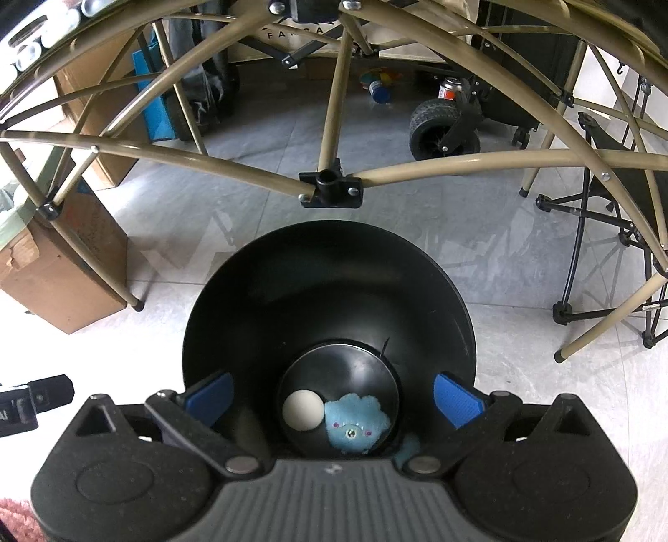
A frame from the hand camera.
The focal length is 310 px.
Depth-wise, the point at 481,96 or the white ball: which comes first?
white ball
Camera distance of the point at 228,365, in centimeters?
28.2
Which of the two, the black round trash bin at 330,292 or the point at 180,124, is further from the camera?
point at 180,124
